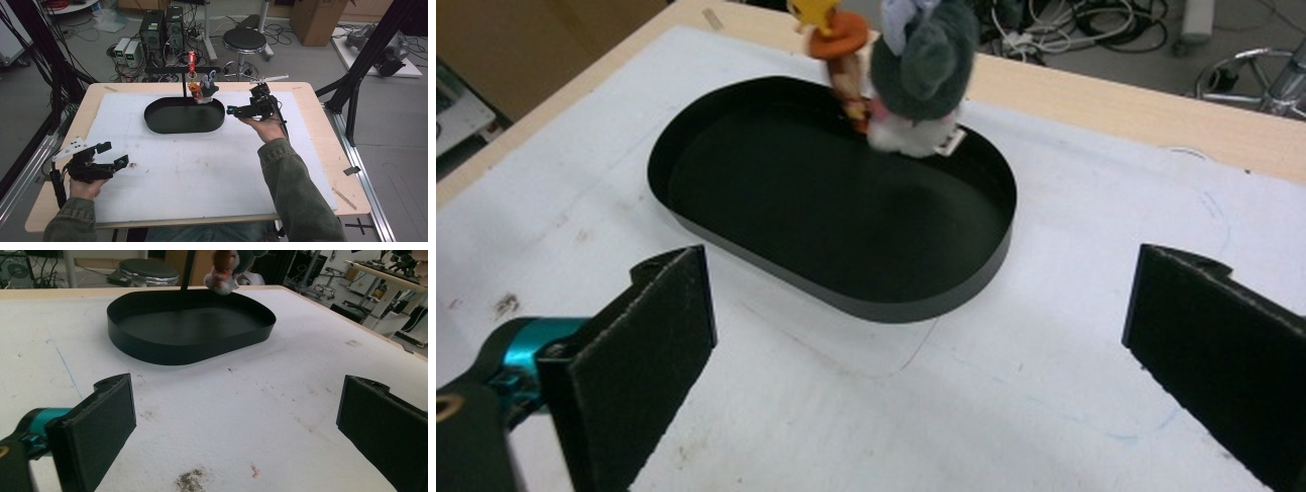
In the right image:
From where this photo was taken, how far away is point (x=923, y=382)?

approximately 253 mm

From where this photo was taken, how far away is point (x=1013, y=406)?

approximately 237 mm

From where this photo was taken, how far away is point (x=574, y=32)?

approximately 1569 mm

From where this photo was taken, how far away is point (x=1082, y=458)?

approximately 218 mm

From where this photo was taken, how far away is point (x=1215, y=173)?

approximately 292 mm

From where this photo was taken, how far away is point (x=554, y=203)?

approximately 398 mm

